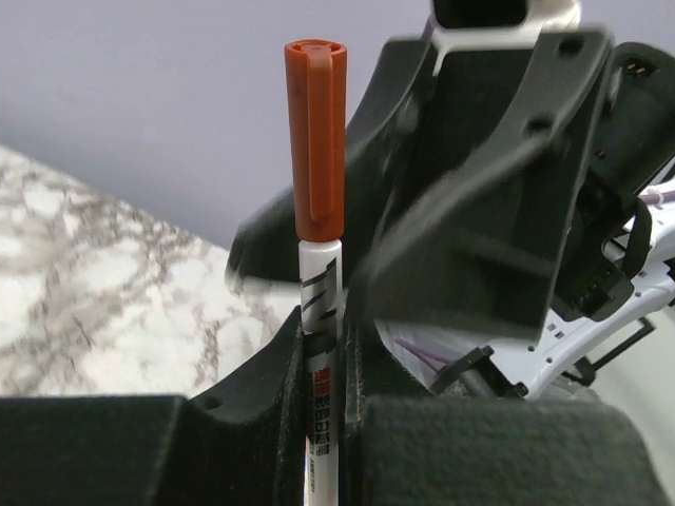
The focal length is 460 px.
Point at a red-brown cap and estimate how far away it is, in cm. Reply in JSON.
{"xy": [315, 57], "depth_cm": 8.3}
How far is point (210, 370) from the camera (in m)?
0.45
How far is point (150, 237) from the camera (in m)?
0.56
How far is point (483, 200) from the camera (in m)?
0.12
